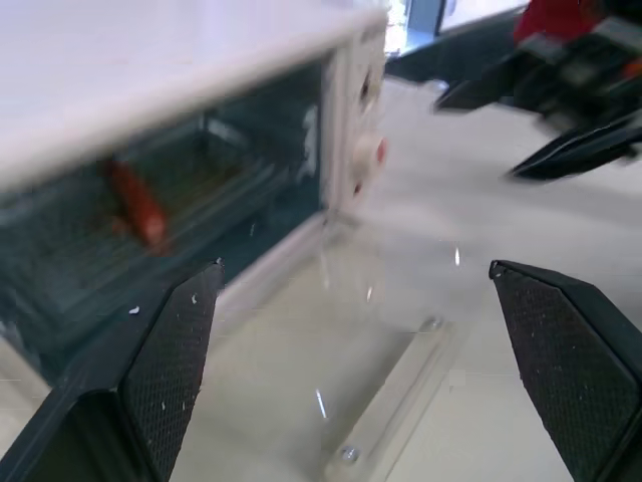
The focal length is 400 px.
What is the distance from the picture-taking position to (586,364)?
0.223 ft

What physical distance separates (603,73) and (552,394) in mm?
207

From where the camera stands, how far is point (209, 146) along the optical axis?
35.8 cm

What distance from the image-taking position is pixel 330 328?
29.4cm

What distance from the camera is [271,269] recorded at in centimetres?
32.0

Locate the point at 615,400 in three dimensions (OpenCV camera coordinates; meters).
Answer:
(0.046, 0.025, 0.061)

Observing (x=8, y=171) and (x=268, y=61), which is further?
(x=268, y=61)

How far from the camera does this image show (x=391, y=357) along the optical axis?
27.5 cm

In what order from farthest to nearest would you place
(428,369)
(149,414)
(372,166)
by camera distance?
(372,166)
(428,369)
(149,414)

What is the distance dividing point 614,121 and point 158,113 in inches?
8.78

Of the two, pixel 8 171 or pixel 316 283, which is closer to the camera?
pixel 8 171

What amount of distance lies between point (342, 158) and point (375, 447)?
0.212 metres

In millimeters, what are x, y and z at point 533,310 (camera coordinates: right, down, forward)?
(46, 15, 86)

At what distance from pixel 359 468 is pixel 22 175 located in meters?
0.216

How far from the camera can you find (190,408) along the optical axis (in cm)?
8.0

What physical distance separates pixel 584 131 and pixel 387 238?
18.7 cm

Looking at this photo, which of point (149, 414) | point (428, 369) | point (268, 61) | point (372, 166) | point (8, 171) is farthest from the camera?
point (372, 166)

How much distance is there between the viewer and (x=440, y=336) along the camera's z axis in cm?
28.7

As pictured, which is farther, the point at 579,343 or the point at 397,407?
the point at 397,407

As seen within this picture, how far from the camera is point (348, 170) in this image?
1.104ft

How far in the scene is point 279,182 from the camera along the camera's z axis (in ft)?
1.113

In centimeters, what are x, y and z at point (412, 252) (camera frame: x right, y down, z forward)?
(8.1, 0.9, 35.5)

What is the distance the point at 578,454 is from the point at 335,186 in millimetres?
284
